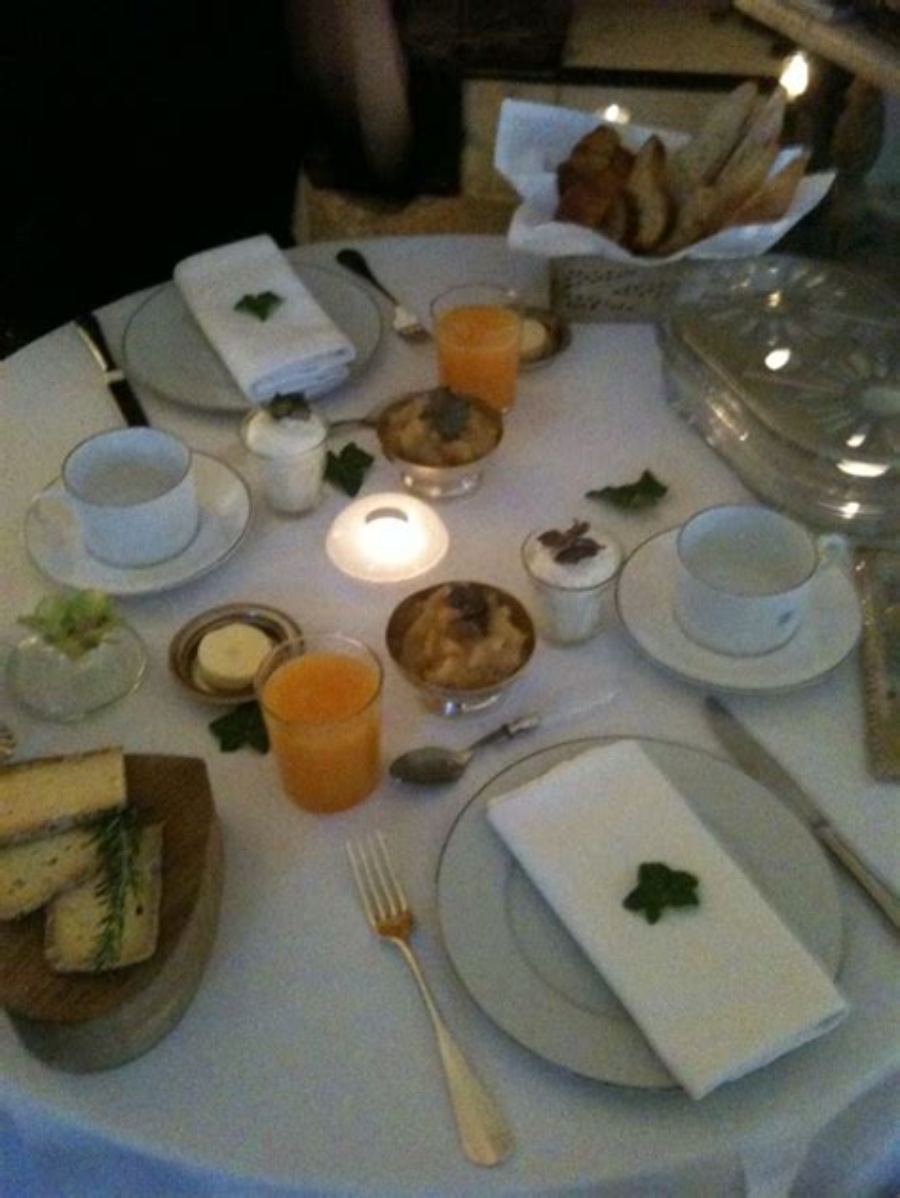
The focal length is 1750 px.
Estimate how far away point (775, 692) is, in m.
1.168
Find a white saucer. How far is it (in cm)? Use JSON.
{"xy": [726, 669], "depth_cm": 118.7}
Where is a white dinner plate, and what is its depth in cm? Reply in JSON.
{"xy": [547, 954], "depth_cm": 102.2}
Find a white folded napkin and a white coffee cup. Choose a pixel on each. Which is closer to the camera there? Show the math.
White folded napkin: at (682, 957), depth ≈ 100.1 cm
White coffee cup: at (743, 578), depth ≈ 123.3 cm
Comparison: 100.1 < 123.3
Closer: white folded napkin
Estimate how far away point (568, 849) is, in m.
1.054
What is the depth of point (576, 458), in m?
1.406
